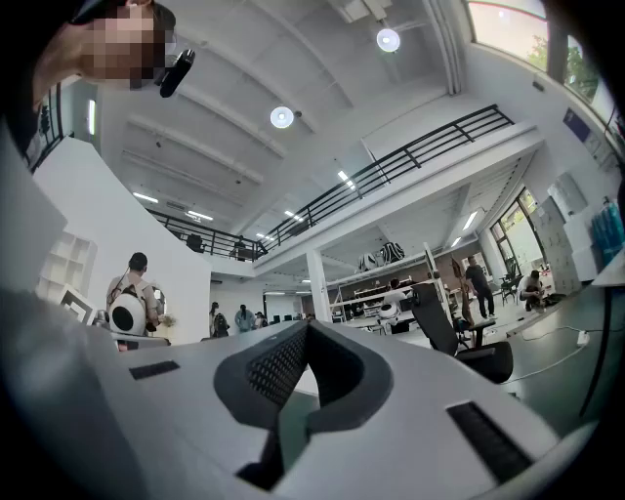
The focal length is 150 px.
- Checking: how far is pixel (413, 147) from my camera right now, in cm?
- about 154 cm
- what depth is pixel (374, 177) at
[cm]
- about 197 cm
